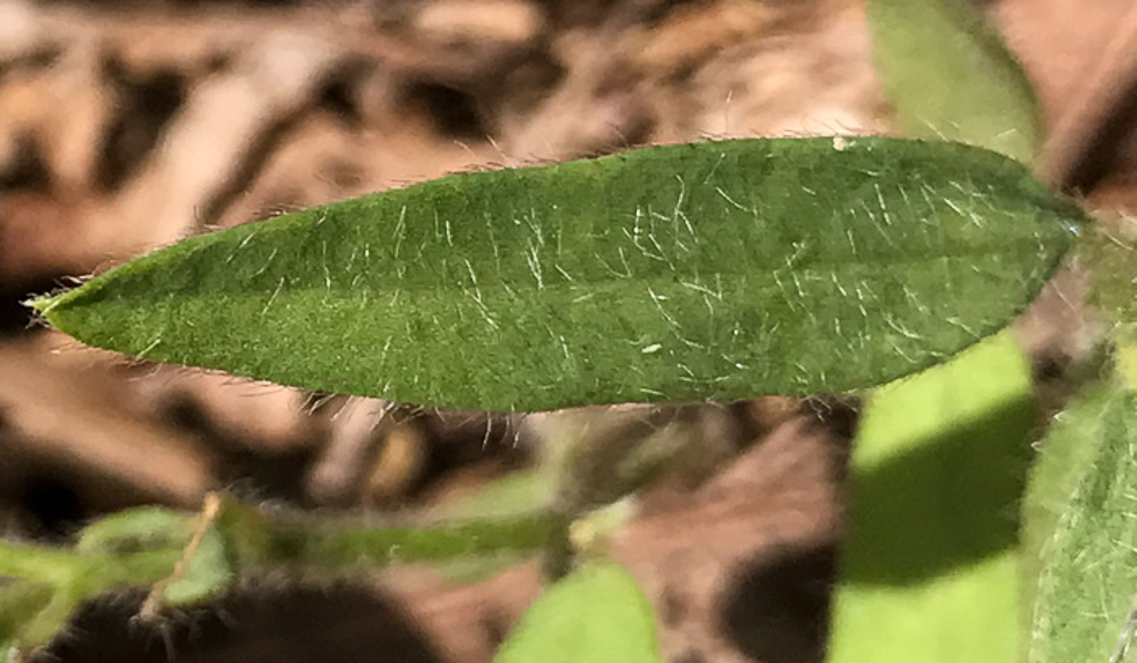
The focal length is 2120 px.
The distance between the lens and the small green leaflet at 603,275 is 4 cm.
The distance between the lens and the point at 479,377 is 4 cm.
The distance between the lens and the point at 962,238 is 5 cm.
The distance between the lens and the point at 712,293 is 4 cm.
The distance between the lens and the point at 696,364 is 4 cm.
